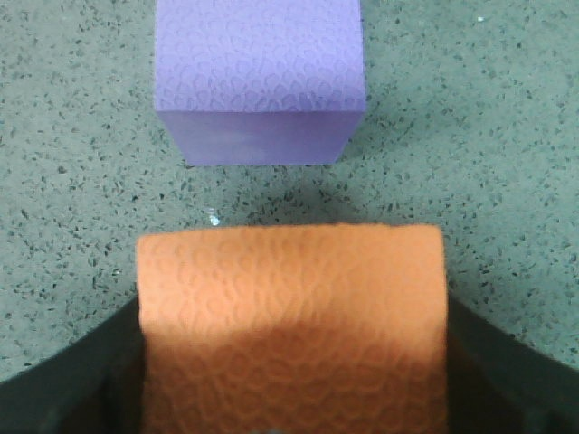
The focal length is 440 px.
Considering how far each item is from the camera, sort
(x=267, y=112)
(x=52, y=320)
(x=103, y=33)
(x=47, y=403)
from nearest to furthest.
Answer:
(x=47, y=403) → (x=267, y=112) → (x=52, y=320) → (x=103, y=33)

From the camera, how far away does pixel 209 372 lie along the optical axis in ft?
0.268

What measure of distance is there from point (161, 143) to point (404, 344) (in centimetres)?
13.2

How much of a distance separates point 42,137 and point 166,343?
0.133 meters

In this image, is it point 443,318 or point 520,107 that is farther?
point 520,107

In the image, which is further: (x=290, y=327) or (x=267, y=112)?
(x=267, y=112)

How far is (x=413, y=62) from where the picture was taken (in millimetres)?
195

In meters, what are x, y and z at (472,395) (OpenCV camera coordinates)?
(0.031, 0.034, 0.076)

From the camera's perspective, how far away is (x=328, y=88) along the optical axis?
0.417 feet

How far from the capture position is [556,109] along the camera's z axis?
0.194m

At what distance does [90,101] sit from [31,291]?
7.8 centimetres

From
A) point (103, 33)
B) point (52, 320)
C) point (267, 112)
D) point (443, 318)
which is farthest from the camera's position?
point (103, 33)

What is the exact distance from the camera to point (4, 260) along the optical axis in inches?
6.68

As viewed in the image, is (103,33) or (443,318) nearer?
(443,318)

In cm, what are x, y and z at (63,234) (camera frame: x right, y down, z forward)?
(-8.8, 1.5, 17.3)

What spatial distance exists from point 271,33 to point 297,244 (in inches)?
2.86

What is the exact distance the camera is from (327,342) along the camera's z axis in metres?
0.083

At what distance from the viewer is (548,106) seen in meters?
0.194

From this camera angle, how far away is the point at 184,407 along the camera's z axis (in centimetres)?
8.1

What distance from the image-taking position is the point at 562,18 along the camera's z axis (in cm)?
20.3

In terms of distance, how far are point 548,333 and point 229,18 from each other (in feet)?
0.542

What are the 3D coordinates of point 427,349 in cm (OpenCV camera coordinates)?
(2.6, 2.9, 8.5)
